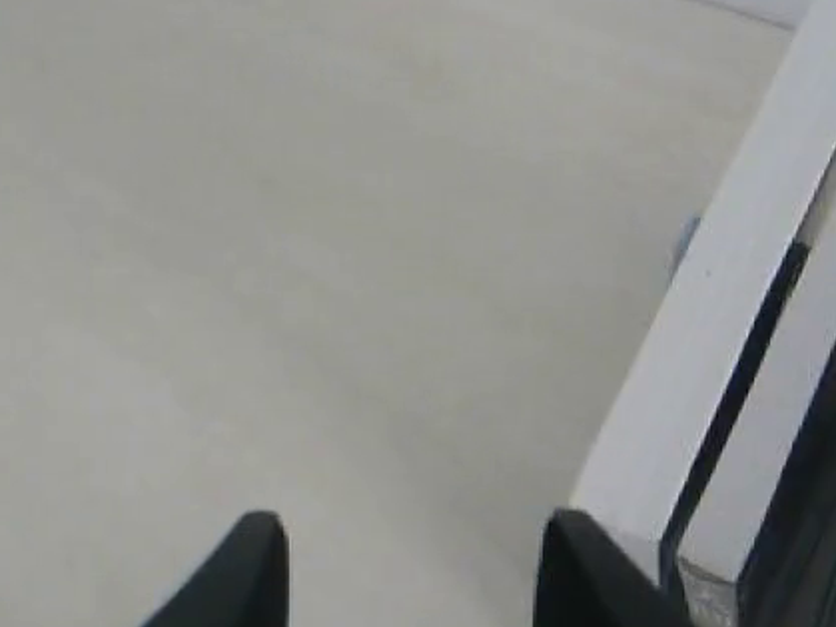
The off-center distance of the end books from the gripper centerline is 3 in right.
